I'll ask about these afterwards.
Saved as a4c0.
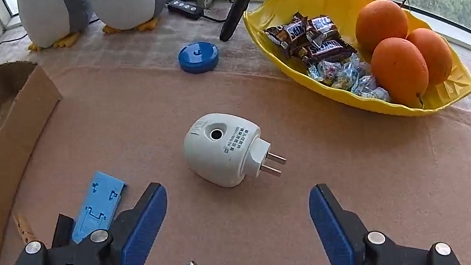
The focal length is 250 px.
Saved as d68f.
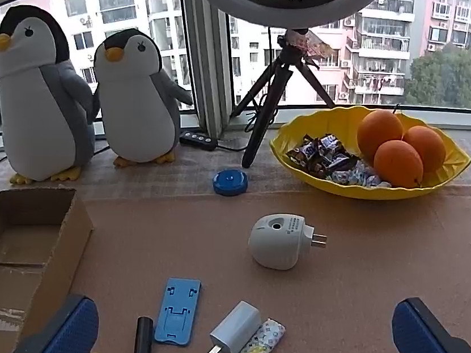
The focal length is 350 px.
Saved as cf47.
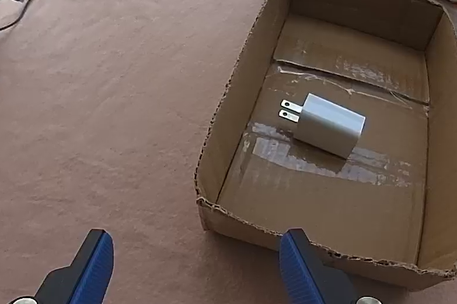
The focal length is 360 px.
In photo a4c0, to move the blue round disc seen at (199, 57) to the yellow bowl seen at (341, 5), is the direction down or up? up
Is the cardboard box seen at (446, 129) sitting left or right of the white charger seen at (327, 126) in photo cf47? right
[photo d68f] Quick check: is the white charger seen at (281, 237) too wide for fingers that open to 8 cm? no
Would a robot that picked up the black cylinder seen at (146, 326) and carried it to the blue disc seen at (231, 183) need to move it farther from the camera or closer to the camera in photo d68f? farther
